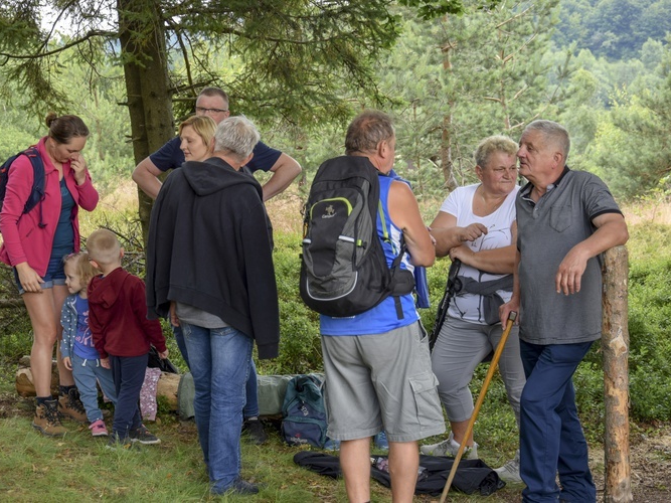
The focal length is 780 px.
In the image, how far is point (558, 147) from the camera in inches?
158

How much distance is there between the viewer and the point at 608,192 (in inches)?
151

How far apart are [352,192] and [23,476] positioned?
2.60m

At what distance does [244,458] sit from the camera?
4.99 metres

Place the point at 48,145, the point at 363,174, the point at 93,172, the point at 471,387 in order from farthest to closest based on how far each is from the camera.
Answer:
the point at 93,172, the point at 471,387, the point at 48,145, the point at 363,174

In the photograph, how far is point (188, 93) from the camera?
818 centimetres

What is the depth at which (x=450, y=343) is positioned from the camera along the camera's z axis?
4.80 m

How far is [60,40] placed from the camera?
28.6 ft

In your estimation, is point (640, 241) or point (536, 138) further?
point (640, 241)

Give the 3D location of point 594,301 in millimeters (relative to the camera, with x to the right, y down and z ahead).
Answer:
(1327, 256, 4031)

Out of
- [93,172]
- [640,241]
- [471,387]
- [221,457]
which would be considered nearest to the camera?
[221,457]

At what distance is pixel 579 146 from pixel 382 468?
47.9m

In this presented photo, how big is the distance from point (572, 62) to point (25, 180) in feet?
72.7

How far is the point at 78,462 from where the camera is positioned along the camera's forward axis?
4741 millimetres

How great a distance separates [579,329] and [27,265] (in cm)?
332

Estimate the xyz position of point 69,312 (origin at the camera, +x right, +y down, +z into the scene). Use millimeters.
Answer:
(-1762, 404, 5189)

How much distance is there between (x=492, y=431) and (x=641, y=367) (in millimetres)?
2007

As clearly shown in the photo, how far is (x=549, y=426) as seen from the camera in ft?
13.2

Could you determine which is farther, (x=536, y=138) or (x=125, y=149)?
(x=125, y=149)

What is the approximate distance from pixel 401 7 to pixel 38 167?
1531 cm

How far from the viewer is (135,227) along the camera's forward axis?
29.5 feet

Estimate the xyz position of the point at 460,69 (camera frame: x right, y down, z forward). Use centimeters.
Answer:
(306, -446, 1927)

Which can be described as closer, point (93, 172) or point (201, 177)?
point (201, 177)
